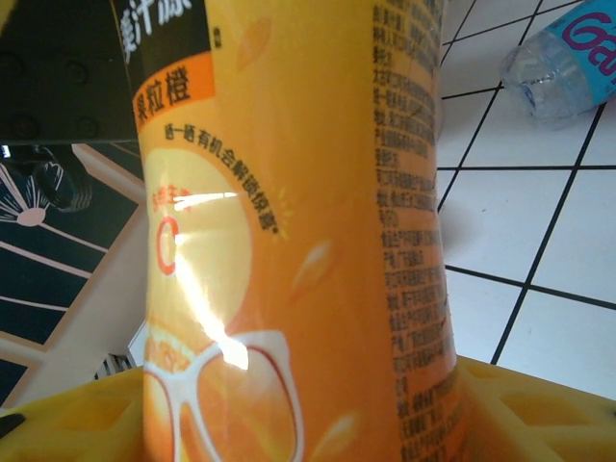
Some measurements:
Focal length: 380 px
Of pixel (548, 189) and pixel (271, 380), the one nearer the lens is pixel (271, 380).
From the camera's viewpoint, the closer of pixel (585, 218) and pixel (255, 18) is pixel (255, 18).
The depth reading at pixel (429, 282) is 62 millimetres.
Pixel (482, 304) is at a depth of 275 millimetres.
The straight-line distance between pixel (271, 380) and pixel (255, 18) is 49 millimetres.
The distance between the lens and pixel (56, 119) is 106 millimetres.
